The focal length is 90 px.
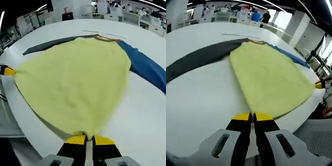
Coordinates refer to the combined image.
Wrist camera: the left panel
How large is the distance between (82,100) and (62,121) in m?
0.056

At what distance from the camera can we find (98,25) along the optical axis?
596 millimetres

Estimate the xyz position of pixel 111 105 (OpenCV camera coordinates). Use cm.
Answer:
(5.6, 4.4, 15.9)

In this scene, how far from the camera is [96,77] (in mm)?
210

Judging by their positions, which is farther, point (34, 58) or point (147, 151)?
point (34, 58)

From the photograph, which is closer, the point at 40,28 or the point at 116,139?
the point at 116,139

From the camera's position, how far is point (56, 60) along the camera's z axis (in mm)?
286

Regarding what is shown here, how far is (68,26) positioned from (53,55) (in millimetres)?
591

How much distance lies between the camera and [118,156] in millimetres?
50

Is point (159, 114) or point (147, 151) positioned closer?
point (147, 151)

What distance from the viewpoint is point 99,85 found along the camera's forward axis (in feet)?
0.635

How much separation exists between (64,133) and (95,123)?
6.1cm

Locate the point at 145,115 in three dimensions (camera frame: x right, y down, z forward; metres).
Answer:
(0.130, 0.063, 0.135)

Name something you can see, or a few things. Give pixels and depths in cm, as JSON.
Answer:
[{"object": "blue sleeve", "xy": [160, 78], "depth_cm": 18.5}]

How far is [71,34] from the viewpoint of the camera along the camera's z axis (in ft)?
1.599

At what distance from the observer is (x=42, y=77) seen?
0.243 meters

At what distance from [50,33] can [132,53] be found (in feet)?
2.251

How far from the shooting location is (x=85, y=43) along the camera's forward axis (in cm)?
34.9
